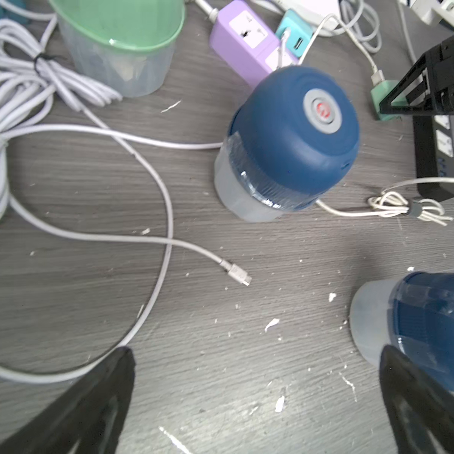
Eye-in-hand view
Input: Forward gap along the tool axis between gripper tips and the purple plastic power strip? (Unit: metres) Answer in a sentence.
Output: In the pointing direction, the distance still to close between the jaws and the purple plastic power strip is 0.249 meters.
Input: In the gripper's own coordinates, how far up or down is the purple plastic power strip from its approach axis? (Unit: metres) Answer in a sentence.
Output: For the arm to point straight at the purple plastic power strip, its up/down shift in the gripper's own frame is 0.122 meters up.
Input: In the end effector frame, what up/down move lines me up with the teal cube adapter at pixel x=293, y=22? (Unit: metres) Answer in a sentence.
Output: In the wrist view, the vertical jog that puts the tool tip in line with the teal cube adapter at pixel x=293, y=22 is 0.145 meters up.
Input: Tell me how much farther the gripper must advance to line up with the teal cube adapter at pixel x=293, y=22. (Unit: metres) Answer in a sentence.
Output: The gripper's remaining advance to be level with the teal cube adapter at pixel x=293, y=22 is 0.298 meters.
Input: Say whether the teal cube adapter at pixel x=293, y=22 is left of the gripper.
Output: No.
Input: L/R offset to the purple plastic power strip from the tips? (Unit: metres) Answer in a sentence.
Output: Lining my fingers up with the purple plastic power strip takes a sideways move of 0.005 meters left.
